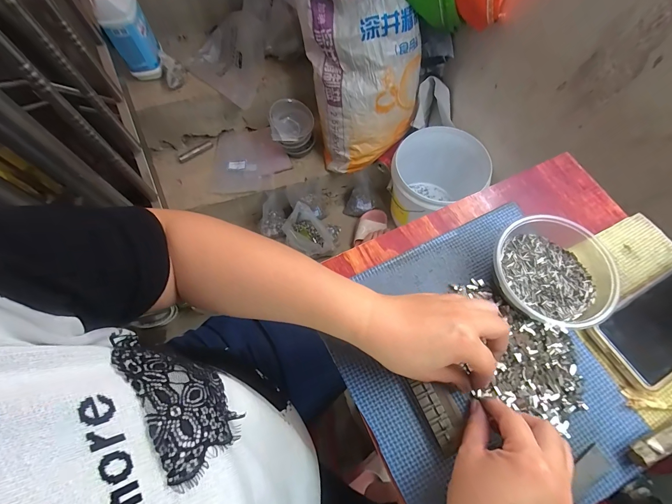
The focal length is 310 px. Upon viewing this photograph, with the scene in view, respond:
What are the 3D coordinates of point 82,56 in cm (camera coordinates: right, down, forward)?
(-62.0, -48.0, 76.4)

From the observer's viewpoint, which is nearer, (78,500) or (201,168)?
(78,500)

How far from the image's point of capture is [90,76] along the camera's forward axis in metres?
0.819

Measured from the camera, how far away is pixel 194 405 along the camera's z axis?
0.661ft

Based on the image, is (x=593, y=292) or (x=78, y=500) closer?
(x=78, y=500)

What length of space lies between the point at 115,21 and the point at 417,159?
93.1 cm

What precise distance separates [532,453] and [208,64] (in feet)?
4.040

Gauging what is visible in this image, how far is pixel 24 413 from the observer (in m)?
0.143

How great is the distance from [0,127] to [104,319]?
458mm

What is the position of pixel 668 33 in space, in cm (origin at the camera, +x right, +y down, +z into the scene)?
(47.2, -31.0, 44.0)

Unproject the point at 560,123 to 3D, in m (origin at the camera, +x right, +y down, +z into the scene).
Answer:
(0.463, -0.265, 0.641)

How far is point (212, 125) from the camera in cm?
105.3

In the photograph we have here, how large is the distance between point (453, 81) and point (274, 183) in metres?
0.649

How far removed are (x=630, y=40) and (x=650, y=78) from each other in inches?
2.69

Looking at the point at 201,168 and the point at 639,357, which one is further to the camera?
the point at 201,168

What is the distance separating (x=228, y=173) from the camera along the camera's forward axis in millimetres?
1034

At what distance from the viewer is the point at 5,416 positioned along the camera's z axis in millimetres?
138

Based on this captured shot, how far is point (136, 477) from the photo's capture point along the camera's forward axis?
6.48 inches

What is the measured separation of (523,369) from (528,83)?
26.79 inches

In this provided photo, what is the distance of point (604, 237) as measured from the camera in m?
0.368

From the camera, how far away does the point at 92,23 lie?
829 millimetres

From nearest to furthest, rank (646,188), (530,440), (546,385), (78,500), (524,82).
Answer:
(78,500)
(530,440)
(546,385)
(646,188)
(524,82)

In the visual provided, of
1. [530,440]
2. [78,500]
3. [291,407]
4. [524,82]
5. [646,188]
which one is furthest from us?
[524,82]
